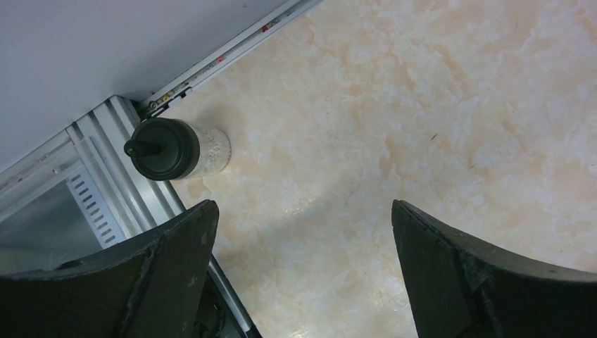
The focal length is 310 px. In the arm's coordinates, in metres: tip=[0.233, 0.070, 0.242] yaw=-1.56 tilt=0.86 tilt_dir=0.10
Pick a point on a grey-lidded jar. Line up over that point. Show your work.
Grey-lidded jar: pixel (177, 151)
Going straight down, the gripper lands at: (320, 181)
Error right in the picture: about -0.132 m
Error up in the picture: about 0.032 m
Picture right, in the arm's axes = (cos(yaw), sin(yaw)) = (cos(-1.56), sin(-1.56)) = (0.011, -1.000)
Picture up, in the arm's axes = (-sin(yaw), cos(yaw)) = (1.000, 0.011)
Move = error right * picture right + error up * picture up = -0.132 * (0.011, -1.000) + 0.032 * (1.000, 0.011) = (0.031, 0.132) m
Target = tip + move = (0.233, 0.070) + (0.031, 0.132) = (0.264, 0.202) m
Length of the move = sqrt(0.031^2 + 0.132^2) = 0.136 m
Already lined up (within 0.02 m)? 0.136 >= 0.02, so no
